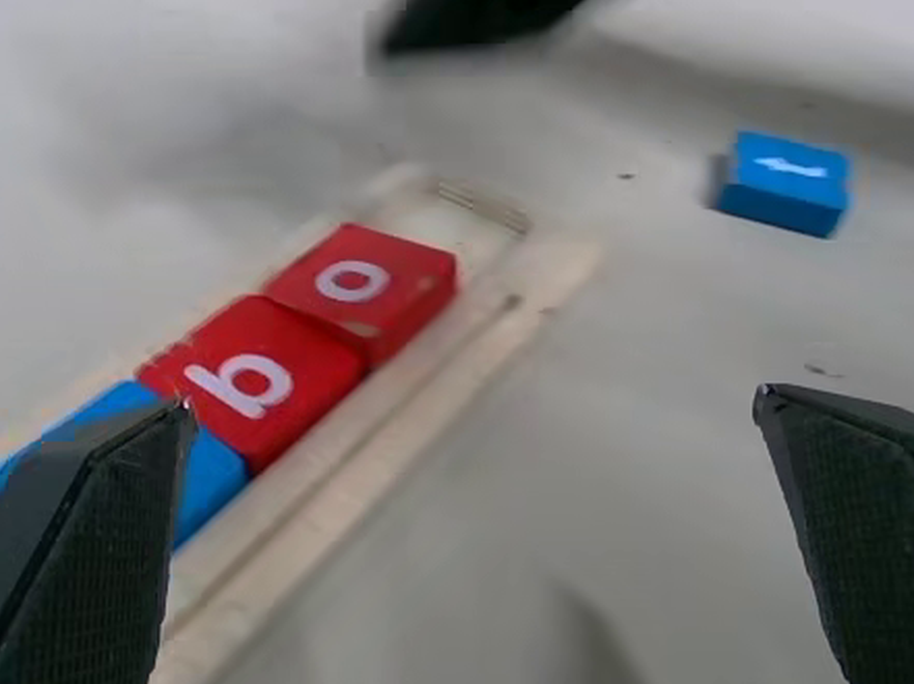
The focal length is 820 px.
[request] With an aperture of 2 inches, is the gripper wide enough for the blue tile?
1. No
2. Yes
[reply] 2. Yes
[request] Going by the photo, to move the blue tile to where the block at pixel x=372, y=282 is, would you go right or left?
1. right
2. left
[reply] 2. left
